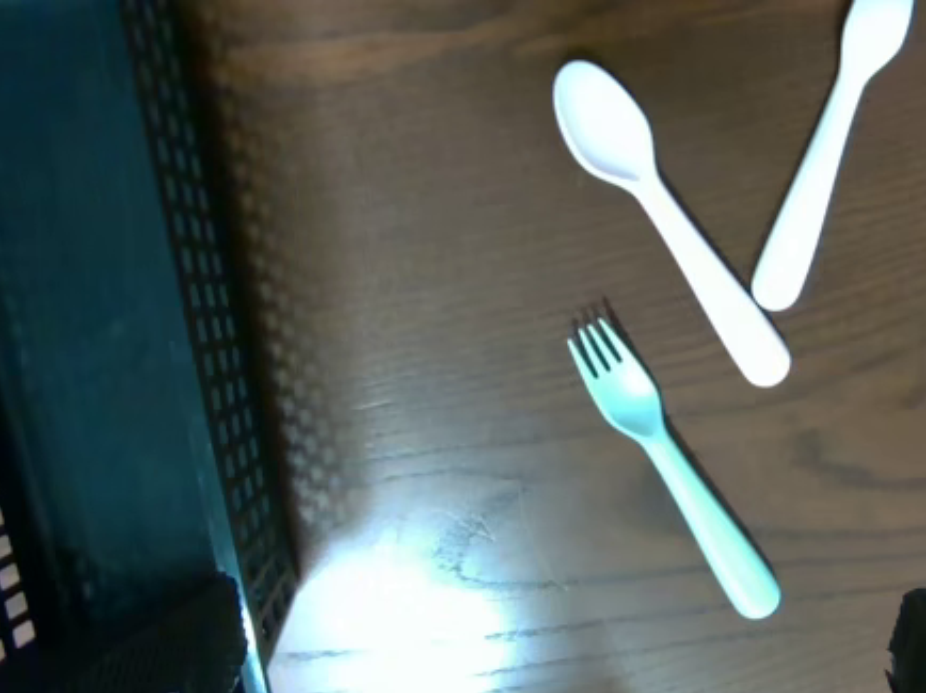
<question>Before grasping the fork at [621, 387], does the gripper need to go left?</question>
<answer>no</answer>
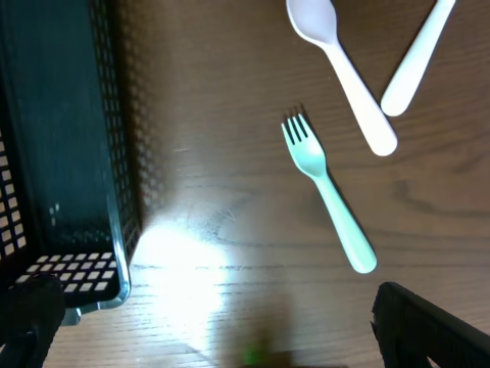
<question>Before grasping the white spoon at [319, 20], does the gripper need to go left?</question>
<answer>no</answer>
